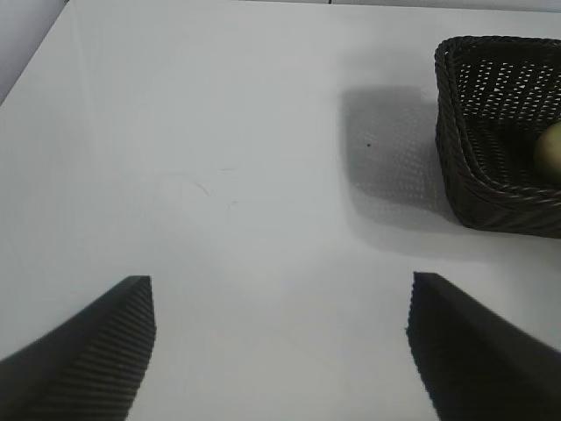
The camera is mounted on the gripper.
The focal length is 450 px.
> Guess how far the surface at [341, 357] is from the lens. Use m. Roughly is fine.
It's 0.34 metres away.
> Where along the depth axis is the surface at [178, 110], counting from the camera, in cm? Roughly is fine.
I'd estimate 51 centimetres.
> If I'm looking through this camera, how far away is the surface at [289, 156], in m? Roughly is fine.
Close to 0.47 metres.
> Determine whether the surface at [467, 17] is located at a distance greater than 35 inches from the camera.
No.
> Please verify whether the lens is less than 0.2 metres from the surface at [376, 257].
No.
